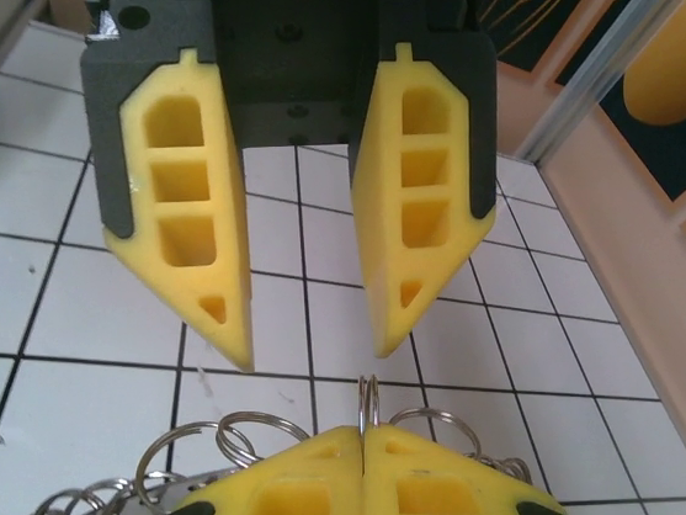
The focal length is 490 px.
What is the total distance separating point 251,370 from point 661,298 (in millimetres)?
630

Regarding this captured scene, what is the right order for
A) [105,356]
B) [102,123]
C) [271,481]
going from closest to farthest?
1. [271,481]
2. [102,123]
3. [105,356]

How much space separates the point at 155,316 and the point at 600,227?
2.000 ft

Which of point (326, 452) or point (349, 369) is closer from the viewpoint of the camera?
point (326, 452)

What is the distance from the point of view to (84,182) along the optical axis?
1.404 ft

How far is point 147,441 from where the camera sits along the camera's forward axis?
30.9cm

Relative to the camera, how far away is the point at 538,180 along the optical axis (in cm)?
74.5

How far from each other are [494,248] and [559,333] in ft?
0.408

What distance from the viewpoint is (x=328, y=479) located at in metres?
0.069

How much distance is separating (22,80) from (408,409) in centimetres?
47.8

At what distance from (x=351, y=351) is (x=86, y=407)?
0.200 meters

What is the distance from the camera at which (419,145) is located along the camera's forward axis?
104 mm

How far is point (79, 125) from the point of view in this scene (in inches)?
18.53

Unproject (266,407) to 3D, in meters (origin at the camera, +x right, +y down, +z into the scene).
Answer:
(-0.056, 0.110, 0.353)

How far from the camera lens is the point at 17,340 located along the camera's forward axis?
322 mm

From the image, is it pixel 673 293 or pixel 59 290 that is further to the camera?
pixel 673 293

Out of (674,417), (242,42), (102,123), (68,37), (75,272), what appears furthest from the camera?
(68,37)

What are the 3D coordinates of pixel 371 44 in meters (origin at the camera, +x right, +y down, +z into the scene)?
(0.007, -0.050, 0.115)

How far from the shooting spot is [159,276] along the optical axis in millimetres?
98

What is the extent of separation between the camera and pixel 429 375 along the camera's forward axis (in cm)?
42.5

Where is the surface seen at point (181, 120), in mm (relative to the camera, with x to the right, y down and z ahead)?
(-34, -29, 104)

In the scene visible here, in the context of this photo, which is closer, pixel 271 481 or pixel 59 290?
pixel 271 481

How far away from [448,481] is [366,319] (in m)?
0.373
